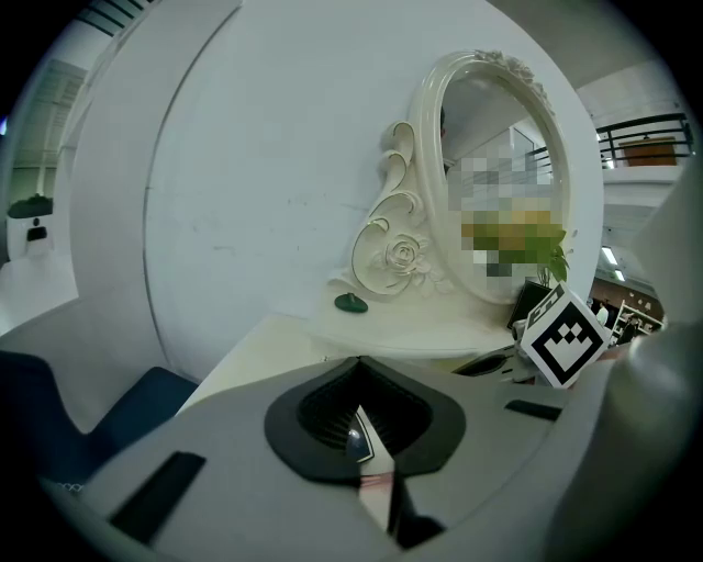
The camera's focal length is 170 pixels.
Prompt: Depth to the spot at pixel [341, 212], please. Reply in plain English.
Response: From where the picture was taken, the spot at pixel [341, 212] is about 12.1 in away.

Prompt: Work out which of the spot at pixel [366, 208] and the spot at pixel [398, 177] is closer to the camera. Reply in plain English.
Response: Depth-wise, of the spot at pixel [366, 208] and the spot at pixel [398, 177], the nearer is the spot at pixel [398, 177].

Prompt: The spot at pixel [388, 229] — depth? Reply in plain English.
Response: The spot at pixel [388, 229] appears at a camera distance of 10.8 in.

Prompt: How long would a straight line from the spot at pixel [388, 229] to the spot at pixel [366, 208] be? Reply in plain English.
Response: The distance from the spot at pixel [388, 229] to the spot at pixel [366, 208] is 2.8 in.

Prompt: What's the camera's distance to the spot at pixel [364, 180]? Reply in plain English.
Response: The range from the camera to the spot at pixel [364, 180] is 11.5 in.

Prompt: Estimate the distance that separates the spot at pixel [364, 180] and the spot at pixel [368, 277]. Reply in plain English.
Response: Between the spot at pixel [364, 180] and the spot at pixel [368, 277], the distance is 7.3 in.

Prompt: What is the distance between the camera and the spot at pixel [488, 321]? Reply in plain English.
Response: Looking through the camera, the spot at pixel [488, 321] is about 12.3 in away.

